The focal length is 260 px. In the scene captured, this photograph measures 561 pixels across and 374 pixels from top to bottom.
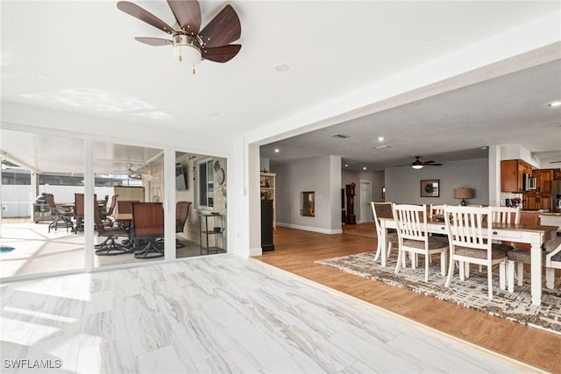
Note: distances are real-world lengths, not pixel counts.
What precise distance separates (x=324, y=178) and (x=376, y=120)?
13.4 ft

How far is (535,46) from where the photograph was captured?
1.83 meters

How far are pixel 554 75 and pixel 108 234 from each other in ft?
20.8

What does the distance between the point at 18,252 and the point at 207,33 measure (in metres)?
4.39

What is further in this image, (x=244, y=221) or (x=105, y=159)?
(x=244, y=221)

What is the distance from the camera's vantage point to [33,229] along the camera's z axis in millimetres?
3961

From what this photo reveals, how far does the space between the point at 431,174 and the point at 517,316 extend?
8.31m

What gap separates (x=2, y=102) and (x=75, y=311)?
3.01m

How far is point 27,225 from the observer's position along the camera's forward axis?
3904 millimetres

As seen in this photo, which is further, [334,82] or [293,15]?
[334,82]

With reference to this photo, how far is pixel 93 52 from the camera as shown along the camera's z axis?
7.43ft

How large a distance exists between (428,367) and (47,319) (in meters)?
3.41

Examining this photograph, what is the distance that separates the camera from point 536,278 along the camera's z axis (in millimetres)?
2750

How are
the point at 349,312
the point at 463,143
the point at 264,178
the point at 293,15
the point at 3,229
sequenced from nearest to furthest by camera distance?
the point at 293,15 < the point at 349,312 < the point at 3,229 < the point at 463,143 < the point at 264,178

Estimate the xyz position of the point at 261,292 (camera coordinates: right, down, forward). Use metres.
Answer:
(-0.24, 1.32, 3.28)

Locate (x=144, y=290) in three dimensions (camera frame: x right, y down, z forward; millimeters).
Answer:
(-1750, 1328, 3350)

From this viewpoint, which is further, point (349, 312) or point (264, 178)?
point (264, 178)

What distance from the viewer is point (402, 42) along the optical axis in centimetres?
212

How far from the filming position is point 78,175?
4.15 meters

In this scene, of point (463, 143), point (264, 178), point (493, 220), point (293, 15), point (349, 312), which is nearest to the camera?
point (293, 15)

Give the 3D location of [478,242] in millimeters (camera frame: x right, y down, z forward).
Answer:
(2583, 722, 3410)

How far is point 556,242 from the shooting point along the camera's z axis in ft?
10.3

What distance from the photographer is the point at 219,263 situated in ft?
15.5
